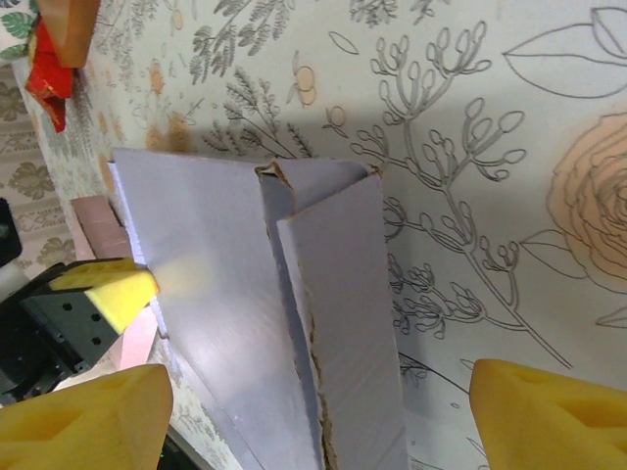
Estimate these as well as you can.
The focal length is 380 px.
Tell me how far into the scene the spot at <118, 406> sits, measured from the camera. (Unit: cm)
Depth: 7.1 cm.

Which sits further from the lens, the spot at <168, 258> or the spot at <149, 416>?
That would be the spot at <168, 258>.

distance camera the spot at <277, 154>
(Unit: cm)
That's 16.3 cm.

